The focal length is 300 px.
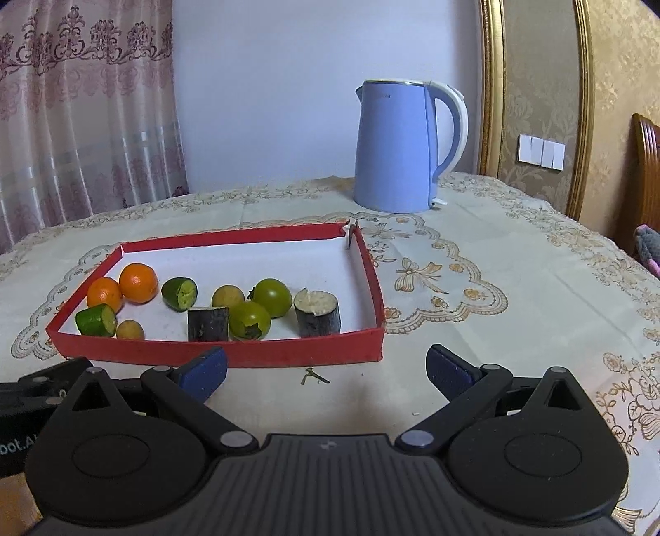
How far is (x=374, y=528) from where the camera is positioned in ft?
0.113

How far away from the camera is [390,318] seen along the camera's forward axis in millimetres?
276

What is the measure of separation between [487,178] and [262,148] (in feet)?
2.778

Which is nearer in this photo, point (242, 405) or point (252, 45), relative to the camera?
point (242, 405)

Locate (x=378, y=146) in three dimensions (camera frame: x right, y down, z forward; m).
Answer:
(0.085, -0.213, 0.479)

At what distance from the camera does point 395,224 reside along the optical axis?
1.540 feet

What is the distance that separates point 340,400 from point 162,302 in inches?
8.43

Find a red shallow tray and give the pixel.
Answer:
(231, 352)

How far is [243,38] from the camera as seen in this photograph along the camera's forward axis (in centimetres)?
91.8

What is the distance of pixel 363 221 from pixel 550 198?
79.8cm

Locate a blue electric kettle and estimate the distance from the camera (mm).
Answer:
[397,146], 466 mm

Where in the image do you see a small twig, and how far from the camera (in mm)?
[312,373], 223 mm

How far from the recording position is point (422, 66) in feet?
2.763

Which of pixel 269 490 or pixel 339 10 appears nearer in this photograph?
pixel 269 490

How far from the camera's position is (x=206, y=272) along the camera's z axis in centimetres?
34.5

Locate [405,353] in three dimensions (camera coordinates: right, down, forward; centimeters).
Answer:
(6.3, 6.4, 23.7)

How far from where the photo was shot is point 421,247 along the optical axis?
1.292 feet

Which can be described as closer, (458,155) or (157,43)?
(458,155)

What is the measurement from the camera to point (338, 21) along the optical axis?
32.35 inches

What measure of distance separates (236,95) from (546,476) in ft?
4.362
